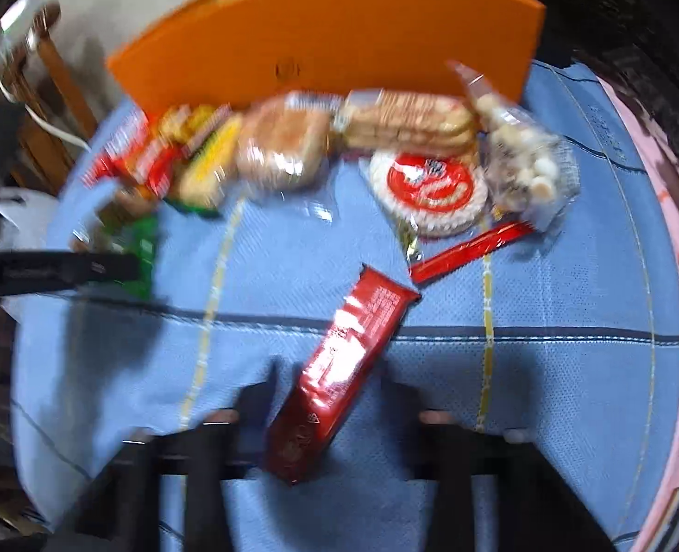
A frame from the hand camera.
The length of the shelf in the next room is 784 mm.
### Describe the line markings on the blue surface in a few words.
Dark and yellow stitched-looking lines

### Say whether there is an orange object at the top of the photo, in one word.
Yes

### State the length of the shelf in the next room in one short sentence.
The shelf in the next room is 784 mm long.

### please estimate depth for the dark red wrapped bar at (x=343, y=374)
12.1 cm

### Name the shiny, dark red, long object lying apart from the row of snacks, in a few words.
A wrapped snack bar

